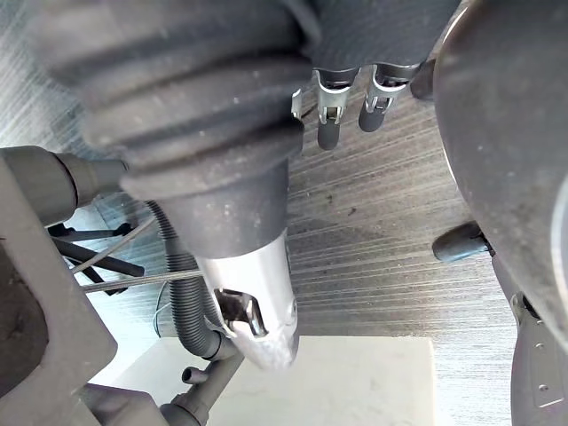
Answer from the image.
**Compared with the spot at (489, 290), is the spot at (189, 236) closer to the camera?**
yep

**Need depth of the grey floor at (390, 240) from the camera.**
65.5 cm

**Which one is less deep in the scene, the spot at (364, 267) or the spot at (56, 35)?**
the spot at (56, 35)

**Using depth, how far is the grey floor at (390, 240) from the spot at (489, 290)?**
24.8 cm

